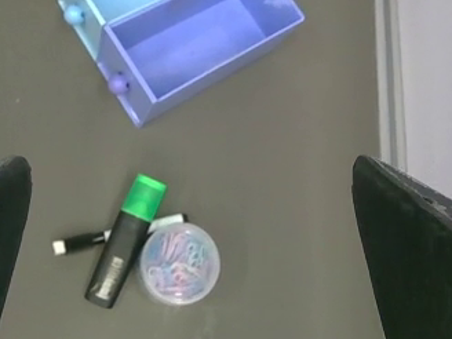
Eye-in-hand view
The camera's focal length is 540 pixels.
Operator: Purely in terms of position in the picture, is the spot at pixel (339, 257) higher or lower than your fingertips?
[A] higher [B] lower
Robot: B
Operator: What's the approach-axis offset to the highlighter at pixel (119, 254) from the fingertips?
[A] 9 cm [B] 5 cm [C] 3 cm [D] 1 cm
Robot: A
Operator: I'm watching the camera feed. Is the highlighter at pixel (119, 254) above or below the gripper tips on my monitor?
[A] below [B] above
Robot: A
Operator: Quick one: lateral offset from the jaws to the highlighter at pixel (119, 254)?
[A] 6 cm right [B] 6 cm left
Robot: B
